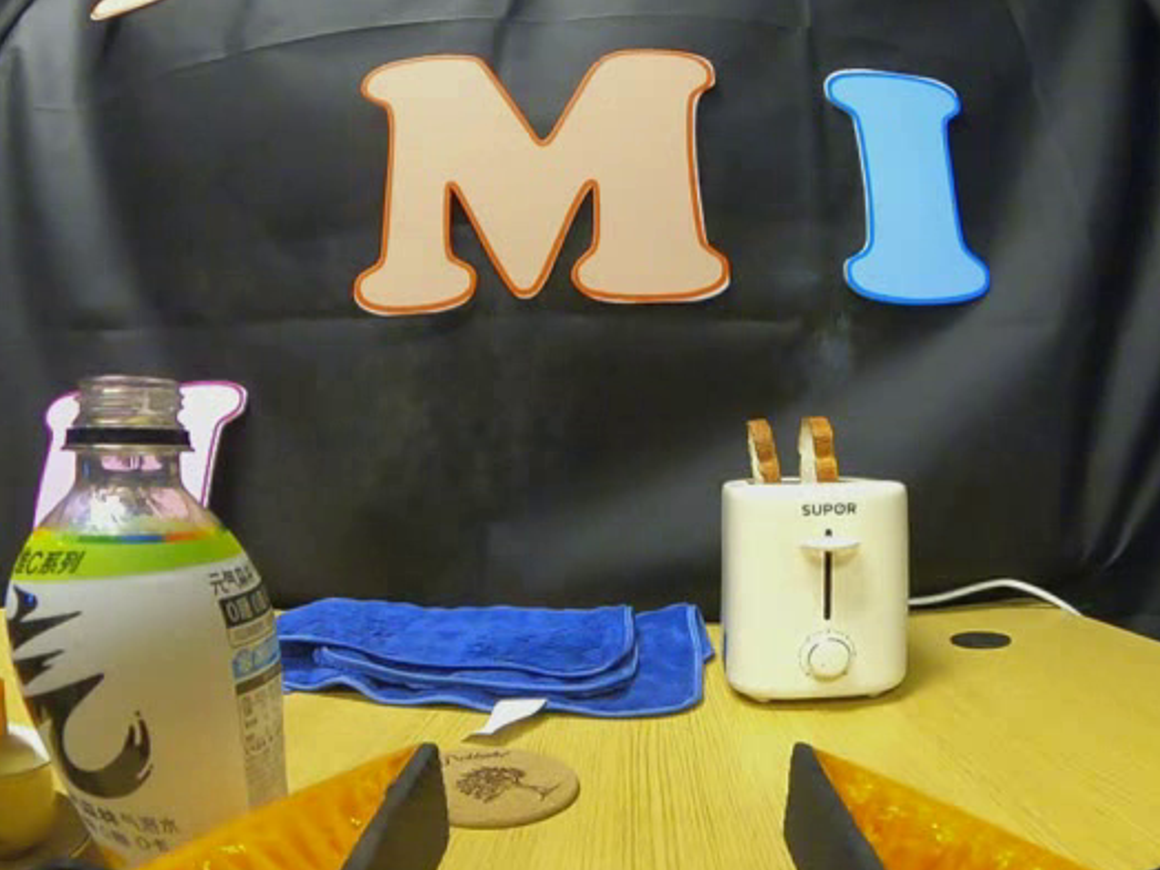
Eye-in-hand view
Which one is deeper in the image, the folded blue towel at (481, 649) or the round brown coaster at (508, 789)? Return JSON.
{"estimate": "folded blue towel"}
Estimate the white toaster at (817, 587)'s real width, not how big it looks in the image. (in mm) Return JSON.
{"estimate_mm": 126}
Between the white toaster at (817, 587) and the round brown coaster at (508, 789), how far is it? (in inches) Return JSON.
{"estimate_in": 9.5}
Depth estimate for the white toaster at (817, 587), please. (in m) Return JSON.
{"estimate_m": 0.449}
